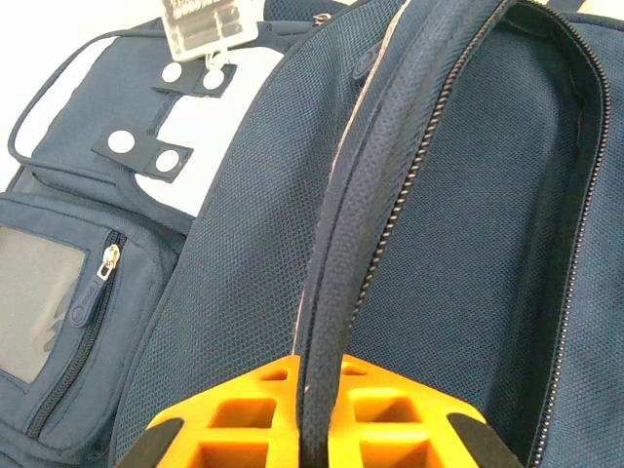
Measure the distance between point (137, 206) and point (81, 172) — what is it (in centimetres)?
5.0

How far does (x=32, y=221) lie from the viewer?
237mm

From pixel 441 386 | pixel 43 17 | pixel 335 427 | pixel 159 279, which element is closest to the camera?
pixel 335 427

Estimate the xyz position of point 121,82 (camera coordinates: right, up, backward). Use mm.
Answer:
(-127, 103, -257)

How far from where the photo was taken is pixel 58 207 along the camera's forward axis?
235mm

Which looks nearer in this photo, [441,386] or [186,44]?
[441,386]

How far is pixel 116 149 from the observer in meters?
0.23

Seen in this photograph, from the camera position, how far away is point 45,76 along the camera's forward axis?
1.441ft

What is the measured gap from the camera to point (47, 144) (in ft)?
0.82

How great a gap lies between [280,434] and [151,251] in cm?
17.4

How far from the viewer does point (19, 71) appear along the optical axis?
0.45 meters

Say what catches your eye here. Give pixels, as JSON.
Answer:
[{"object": "large navy blue fabric backpack", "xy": [245, 215]}]

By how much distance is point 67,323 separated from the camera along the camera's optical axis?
0.697 ft

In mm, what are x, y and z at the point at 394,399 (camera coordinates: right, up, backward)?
(16, -31, -70)

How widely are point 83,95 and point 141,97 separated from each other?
4.8 centimetres

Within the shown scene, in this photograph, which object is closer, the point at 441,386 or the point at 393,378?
the point at 393,378

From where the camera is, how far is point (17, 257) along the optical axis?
0.23 meters
